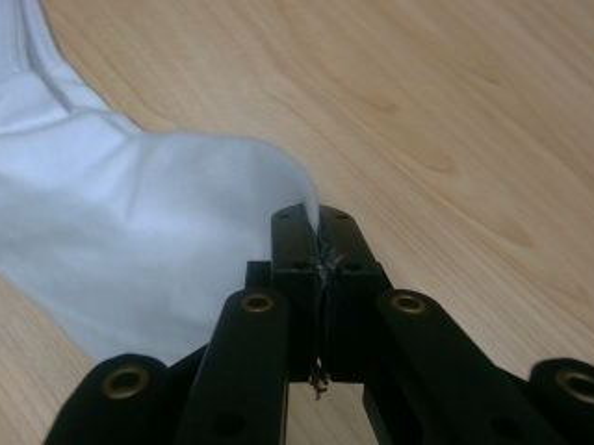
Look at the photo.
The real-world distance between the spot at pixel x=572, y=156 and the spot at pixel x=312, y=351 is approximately 21.1 centimeters.
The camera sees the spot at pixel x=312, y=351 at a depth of 8.2 centimeters.
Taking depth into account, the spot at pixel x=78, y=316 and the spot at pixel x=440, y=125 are 19.2 centimeters apart.
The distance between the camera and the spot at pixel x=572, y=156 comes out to 22.5 centimeters.
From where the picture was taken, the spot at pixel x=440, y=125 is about 21.4 centimeters away.
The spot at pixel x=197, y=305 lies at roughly 16.1 centimeters from the camera.
